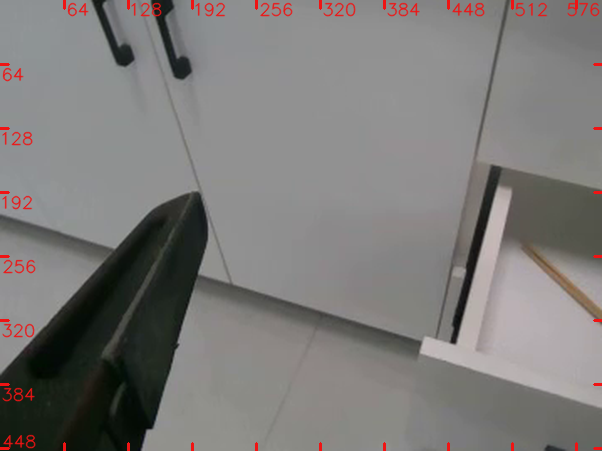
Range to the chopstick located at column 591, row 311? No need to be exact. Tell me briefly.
About 668 mm.

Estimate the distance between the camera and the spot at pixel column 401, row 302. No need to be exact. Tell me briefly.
Estimated at 884 mm.

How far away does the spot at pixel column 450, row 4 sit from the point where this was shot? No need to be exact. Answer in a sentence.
The spot at pixel column 450, row 4 sits about 491 mm away.

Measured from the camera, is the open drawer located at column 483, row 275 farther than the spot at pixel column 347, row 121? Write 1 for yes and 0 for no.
0

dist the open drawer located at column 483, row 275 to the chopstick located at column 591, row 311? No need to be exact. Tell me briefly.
Roughly 221 mm in a straight line.

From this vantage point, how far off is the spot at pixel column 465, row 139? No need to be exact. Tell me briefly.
About 598 mm from the camera.

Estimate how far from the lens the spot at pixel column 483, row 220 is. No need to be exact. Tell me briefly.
699 mm or so.

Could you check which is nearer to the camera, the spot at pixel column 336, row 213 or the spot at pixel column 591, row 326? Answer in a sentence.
I'd say the spot at pixel column 591, row 326.

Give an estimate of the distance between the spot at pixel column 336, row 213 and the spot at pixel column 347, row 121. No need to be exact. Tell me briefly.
Roughly 171 mm in a straight line.

